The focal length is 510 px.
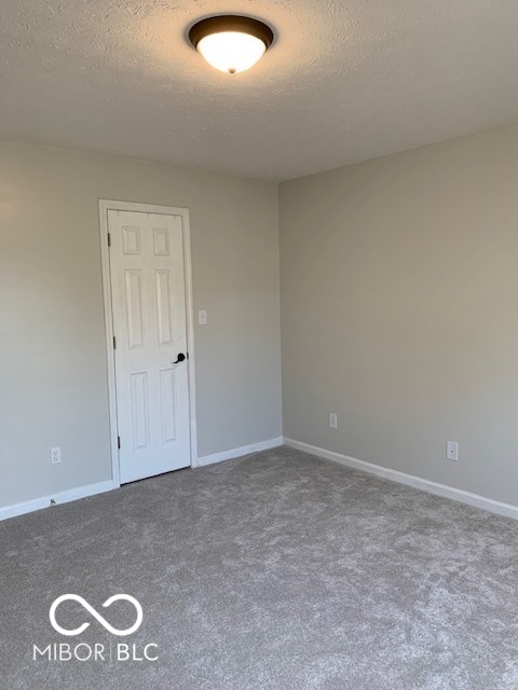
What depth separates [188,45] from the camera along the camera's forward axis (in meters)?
2.00

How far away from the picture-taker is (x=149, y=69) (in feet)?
7.15

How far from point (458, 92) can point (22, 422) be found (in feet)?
10.5

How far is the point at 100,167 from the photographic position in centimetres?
359

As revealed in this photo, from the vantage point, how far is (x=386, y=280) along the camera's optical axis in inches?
150

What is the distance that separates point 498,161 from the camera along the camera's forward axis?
3.10 m

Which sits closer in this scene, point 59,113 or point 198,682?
point 198,682

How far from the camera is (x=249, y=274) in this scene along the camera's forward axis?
447 cm

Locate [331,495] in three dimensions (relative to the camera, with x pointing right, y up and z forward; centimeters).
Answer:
(51, -106, 359)

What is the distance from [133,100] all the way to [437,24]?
4.71 ft

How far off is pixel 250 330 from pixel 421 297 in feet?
5.09

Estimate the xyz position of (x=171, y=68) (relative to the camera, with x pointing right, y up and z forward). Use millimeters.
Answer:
(-375, 1181, 2172)

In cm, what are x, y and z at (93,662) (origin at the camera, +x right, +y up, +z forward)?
(-65, -125, 201)

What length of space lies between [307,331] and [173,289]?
1.24 meters

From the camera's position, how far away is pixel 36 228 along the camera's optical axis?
3.35 m

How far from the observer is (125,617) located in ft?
7.47

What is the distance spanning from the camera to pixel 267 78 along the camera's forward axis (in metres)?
2.29

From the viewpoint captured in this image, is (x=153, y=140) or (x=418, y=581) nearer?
(x=418, y=581)

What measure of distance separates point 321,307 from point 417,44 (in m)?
2.47

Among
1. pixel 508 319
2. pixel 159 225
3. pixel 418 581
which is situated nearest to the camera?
pixel 418 581

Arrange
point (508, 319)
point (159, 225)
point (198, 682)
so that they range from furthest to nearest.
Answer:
1. point (159, 225)
2. point (508, 319)
3. point (198, 682)

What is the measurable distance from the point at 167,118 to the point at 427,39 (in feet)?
4.61
